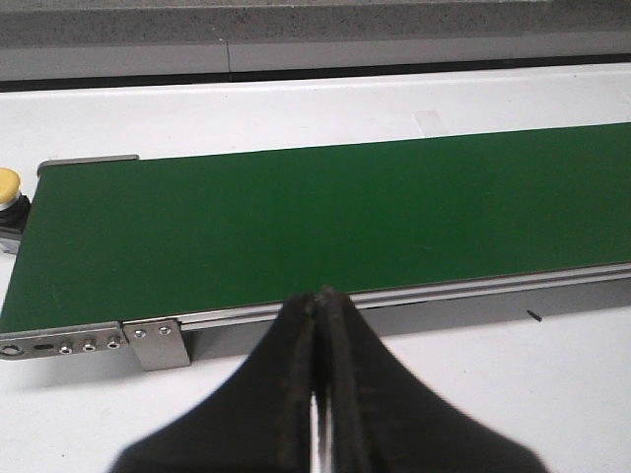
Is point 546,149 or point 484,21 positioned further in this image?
point 484,21

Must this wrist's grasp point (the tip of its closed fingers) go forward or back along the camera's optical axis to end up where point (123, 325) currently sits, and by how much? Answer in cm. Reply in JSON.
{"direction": "forward", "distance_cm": 19.5}

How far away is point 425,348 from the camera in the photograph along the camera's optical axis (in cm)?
38.7

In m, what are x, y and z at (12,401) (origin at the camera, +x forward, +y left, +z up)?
(0.343, 0.213, -0.129)

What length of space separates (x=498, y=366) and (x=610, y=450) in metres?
0.089

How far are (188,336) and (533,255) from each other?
0.882 feet

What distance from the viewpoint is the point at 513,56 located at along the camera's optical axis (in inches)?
24.95

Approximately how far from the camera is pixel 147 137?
52.7 centimetres

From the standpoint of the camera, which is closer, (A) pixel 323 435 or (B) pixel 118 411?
(A) pixel 323 435

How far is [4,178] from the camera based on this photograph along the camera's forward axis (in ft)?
1.246

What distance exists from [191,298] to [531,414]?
25.8 centimetres

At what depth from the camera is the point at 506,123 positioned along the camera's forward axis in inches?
22.83

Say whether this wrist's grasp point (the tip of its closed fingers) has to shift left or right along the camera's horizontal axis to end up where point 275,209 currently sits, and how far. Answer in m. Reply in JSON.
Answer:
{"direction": "left", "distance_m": 0.031}

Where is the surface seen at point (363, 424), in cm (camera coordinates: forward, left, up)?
(6.1, -0.6, -2.6)

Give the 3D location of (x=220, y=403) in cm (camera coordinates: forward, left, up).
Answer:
(6.6, 1.3, -2.5)

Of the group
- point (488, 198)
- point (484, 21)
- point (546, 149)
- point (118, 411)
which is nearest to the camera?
point (118, 411)

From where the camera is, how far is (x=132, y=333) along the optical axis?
31.8 centimetres

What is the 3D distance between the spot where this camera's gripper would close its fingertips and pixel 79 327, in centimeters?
24.3

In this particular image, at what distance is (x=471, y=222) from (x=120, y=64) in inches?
16.82

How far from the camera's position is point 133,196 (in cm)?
38.0

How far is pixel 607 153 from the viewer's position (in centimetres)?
44.5

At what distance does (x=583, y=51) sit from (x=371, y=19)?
0.300 m

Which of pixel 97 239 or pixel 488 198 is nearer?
pixel 97 239

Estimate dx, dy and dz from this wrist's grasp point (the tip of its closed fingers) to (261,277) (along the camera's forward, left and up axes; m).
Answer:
(0.222, 0.038, -0.009)

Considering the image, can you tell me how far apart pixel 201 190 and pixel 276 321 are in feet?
1.012

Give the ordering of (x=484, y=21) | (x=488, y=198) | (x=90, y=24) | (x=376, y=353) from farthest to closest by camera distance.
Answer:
1. (x=484, y=21)
2. (x=90, y=24)
3. (x=488, y=198)
4. (x=376, y=353)

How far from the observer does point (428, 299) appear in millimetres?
351
